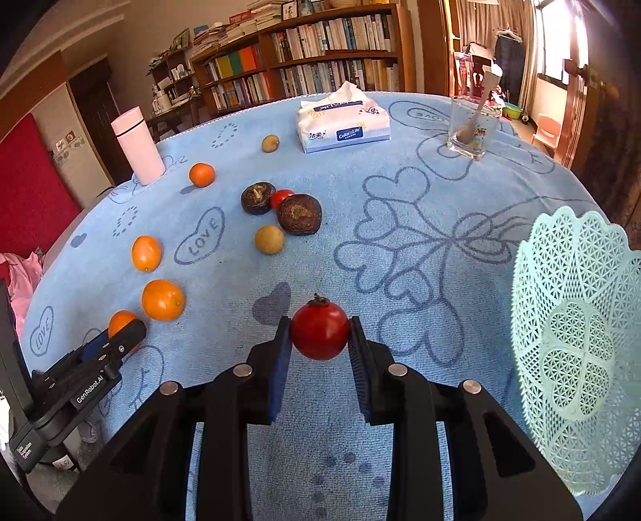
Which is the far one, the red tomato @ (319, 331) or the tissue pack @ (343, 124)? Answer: That's the tissue pack.
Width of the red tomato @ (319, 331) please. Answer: About 1.1 inches across.
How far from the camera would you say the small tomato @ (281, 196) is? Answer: I'd estimate 9.0 inches.
